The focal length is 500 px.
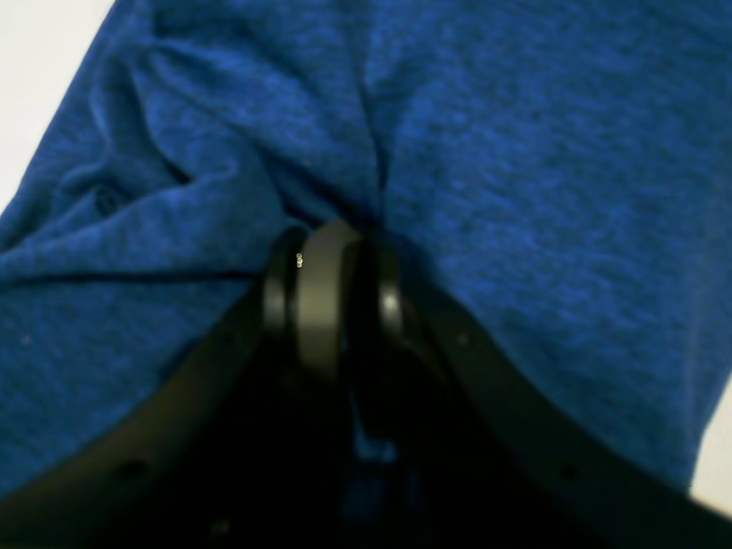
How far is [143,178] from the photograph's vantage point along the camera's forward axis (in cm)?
11.7

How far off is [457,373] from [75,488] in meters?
0.050

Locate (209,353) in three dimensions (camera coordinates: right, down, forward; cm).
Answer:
(-2.5, 1.3, 8.0)

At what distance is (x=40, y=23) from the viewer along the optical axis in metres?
0.127

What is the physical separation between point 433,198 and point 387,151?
1.5cm

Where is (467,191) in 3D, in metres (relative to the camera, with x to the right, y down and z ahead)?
(0.023, -0.019, 0.114)

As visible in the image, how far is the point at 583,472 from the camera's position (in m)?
0.055

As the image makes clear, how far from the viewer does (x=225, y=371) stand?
0.076 meters

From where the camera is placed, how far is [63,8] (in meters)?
0.127

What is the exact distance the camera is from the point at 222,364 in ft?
0.253

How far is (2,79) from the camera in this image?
126 mm

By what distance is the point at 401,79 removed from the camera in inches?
4.54

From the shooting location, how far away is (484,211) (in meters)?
0.114

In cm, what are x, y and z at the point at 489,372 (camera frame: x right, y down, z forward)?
(1.8, 1.5, 7.4)

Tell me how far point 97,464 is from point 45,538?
11mm
